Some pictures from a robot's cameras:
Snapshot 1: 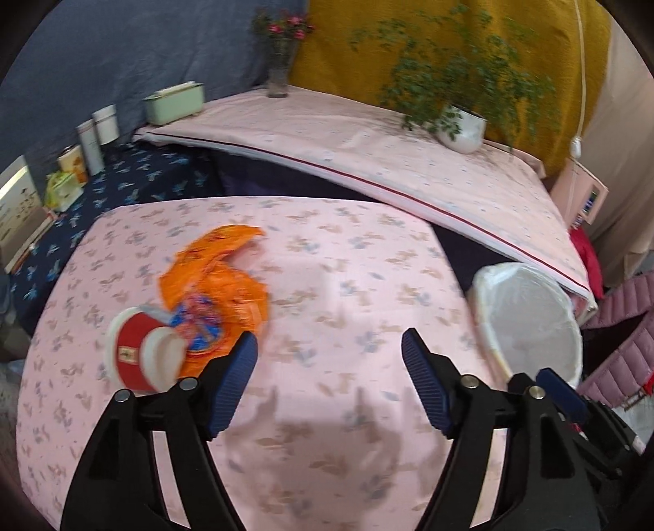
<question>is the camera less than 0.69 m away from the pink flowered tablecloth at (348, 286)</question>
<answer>yes</answer>
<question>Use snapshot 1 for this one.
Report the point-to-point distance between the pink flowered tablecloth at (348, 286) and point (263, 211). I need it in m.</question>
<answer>~0.190 m</answer>
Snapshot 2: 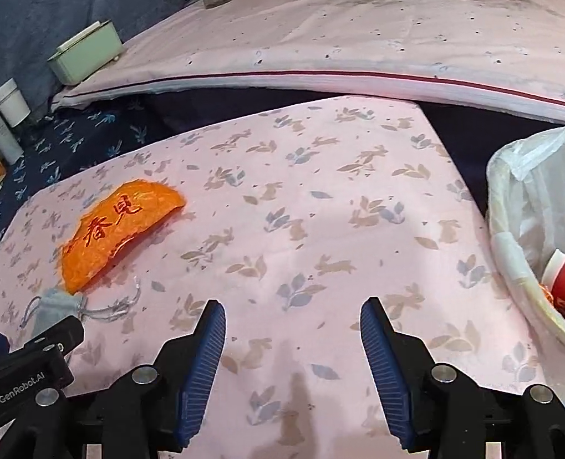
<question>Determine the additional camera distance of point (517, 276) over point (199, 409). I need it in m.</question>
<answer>~0.109 m</answer>
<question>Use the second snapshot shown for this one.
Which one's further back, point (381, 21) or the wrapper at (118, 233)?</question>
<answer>point (381, 21)</answer>
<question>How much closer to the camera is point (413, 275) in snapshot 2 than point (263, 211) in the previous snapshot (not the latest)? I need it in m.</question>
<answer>0.165 m</answer>
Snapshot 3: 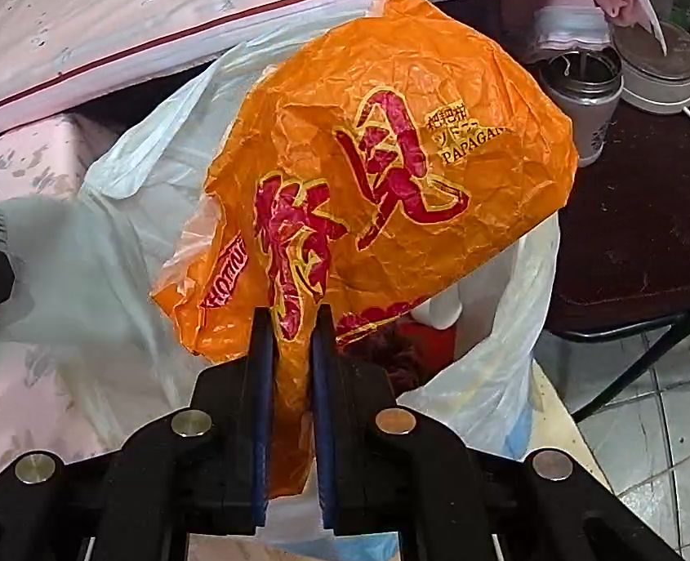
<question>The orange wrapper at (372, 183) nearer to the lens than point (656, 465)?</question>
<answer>yes</answer>
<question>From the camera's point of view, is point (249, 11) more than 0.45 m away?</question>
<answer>no</answer>
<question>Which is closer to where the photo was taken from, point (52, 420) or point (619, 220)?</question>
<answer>point (52, 420)</answer>
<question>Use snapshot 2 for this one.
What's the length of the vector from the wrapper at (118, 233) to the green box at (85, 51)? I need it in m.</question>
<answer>~0.708 m</answer>
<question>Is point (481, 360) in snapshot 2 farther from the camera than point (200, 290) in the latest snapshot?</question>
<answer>yes</answer>
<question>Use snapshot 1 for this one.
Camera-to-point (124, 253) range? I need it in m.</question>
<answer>~0.308 m</answer>
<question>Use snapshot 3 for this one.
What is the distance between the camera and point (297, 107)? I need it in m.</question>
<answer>~0.111 m</answer>
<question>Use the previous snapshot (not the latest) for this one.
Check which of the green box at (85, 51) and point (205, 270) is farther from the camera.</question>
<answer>the green box at (85, 51)</answer>
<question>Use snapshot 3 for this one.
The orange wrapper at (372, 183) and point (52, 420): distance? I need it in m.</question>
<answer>~0.202 m</answer>
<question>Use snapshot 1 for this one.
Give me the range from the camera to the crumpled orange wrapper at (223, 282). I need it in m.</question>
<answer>~0.239 m</answer>
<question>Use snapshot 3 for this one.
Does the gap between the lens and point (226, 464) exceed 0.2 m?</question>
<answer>no</answer>
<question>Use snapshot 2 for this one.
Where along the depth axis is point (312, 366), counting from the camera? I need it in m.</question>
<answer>~0.206 m</answer>
